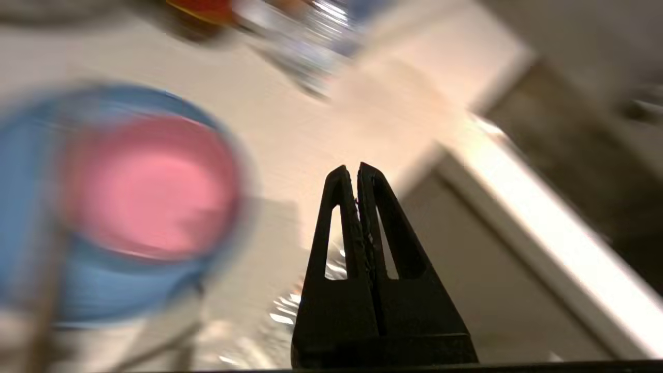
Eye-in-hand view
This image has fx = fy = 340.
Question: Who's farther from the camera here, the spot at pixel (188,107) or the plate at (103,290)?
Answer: The spot at pixel (188,107) is deeper.

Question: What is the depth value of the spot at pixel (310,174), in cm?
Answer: It's roughly 36.7 centimetres from the lens.

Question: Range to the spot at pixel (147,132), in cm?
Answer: 27.9 centimetres or so.

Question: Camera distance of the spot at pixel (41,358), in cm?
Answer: Roughly 22.4 centimetres from the viewpoint.

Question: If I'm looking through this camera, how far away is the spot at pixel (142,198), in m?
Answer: It's about 0.269 metres away.

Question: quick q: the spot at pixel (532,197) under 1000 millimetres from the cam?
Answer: yes

